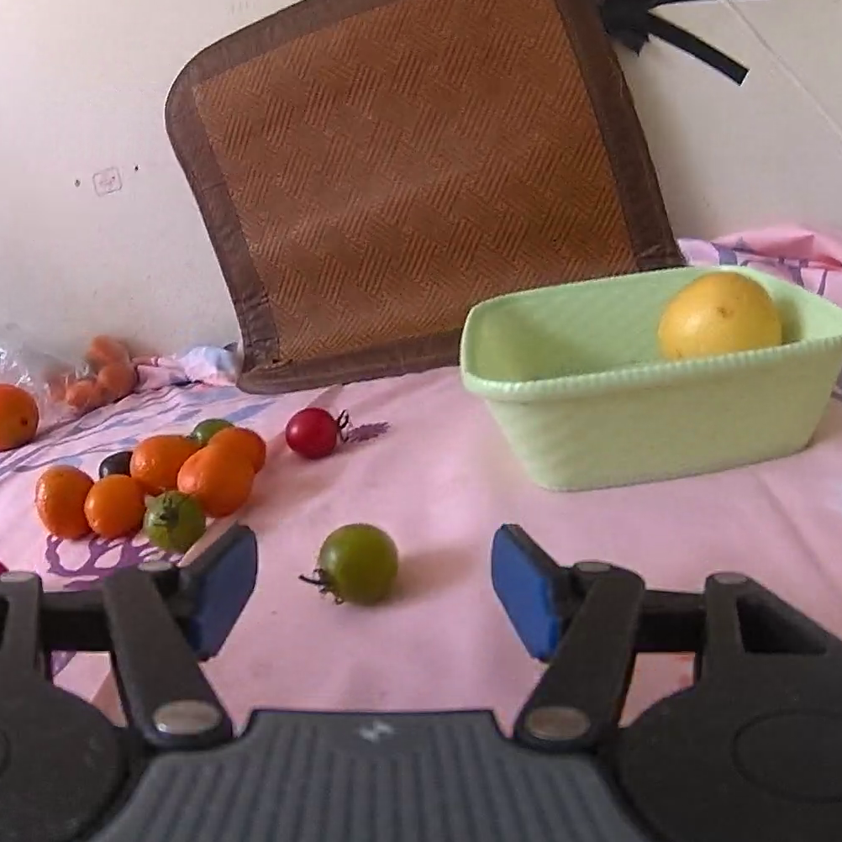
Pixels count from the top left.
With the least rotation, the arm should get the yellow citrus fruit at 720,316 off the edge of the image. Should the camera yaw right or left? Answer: left
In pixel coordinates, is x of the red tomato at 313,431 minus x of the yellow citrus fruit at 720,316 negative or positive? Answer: negative
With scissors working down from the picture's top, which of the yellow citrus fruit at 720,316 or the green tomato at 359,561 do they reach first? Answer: the yellow citrus fruit
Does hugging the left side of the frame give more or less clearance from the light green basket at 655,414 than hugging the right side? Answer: more
